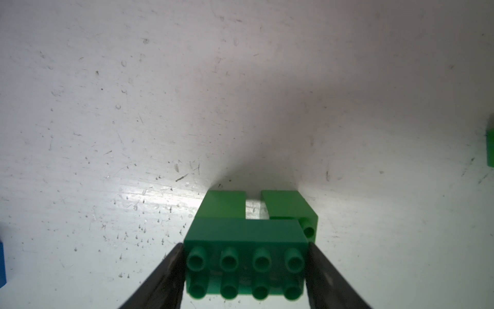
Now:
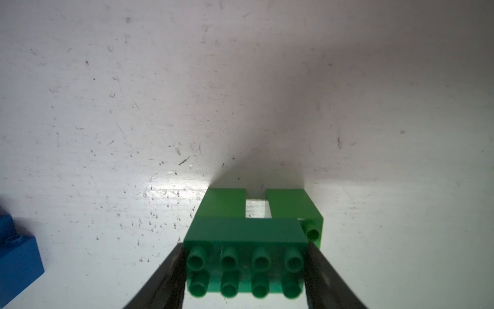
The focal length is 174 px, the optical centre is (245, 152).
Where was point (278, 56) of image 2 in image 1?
[281, 93]
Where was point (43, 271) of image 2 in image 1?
[5, 282]
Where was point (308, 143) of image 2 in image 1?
[300, 173]
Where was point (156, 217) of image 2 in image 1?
[144, 231]
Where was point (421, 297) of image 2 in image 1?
out of view
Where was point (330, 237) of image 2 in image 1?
hidden
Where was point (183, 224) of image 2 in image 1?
[171, 241]
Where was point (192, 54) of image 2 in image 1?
[203, 81]
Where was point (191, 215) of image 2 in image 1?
[181, 232]
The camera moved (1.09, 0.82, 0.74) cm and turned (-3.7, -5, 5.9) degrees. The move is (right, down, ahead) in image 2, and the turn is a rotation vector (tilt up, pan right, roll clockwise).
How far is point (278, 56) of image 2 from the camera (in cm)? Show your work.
Same point in image 1: (281, 93)
Lens distortion: small, but non-square pixels can throw off triangulation
Depth: about 11.8 cm
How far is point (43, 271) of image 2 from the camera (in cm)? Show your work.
Same point in image 1: (5, 282)
Lens distortion: small, but non-square pixels can throw off triangulation
Depth: about 16.3 cm
